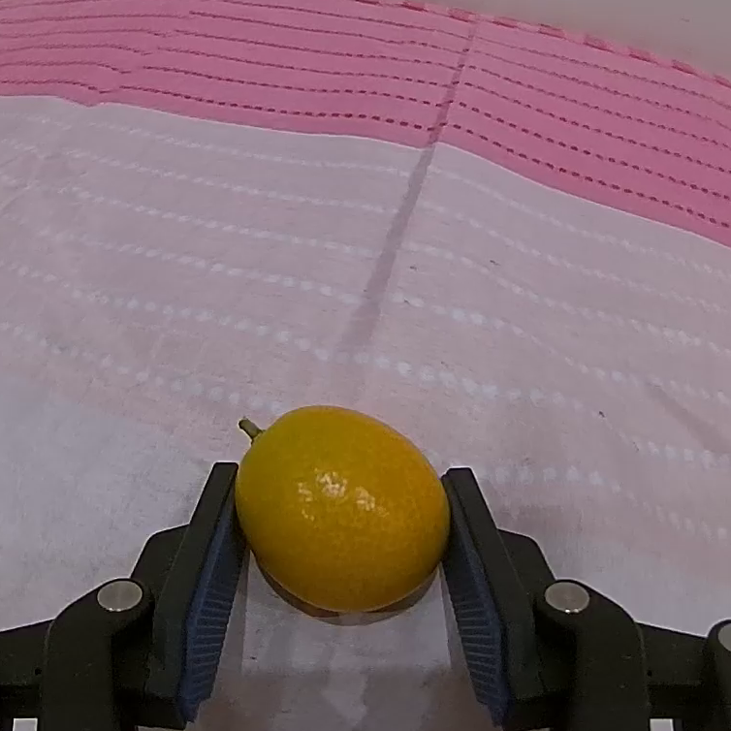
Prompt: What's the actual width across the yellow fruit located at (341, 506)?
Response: 0.039 metres

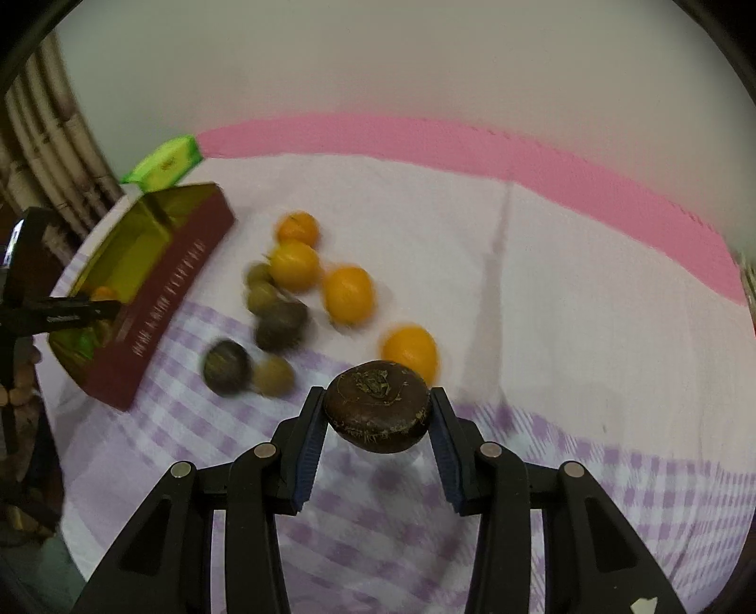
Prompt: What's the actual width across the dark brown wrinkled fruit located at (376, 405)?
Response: 0.039 metres

